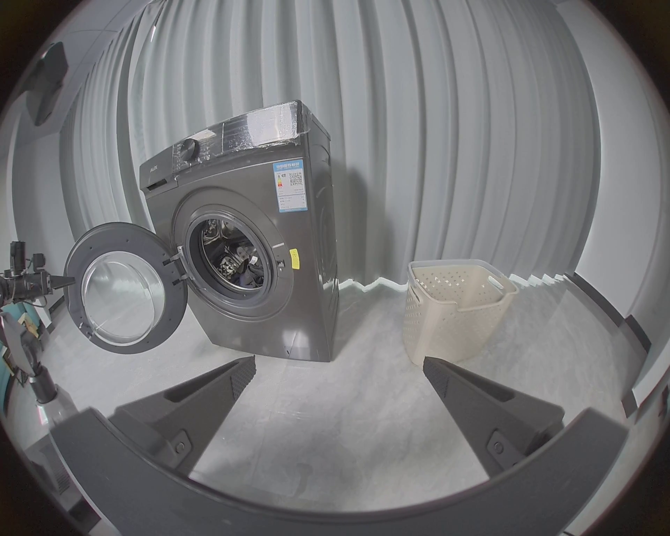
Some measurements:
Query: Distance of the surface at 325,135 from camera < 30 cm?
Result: no
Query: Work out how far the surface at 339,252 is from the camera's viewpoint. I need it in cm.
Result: around 102.1 cm
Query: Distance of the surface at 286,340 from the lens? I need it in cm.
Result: around 62.7 cm
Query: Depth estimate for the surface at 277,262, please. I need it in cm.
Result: around 47.5 cm
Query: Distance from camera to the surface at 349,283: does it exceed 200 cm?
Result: no
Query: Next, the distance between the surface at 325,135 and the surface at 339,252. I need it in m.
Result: around 0.610 m
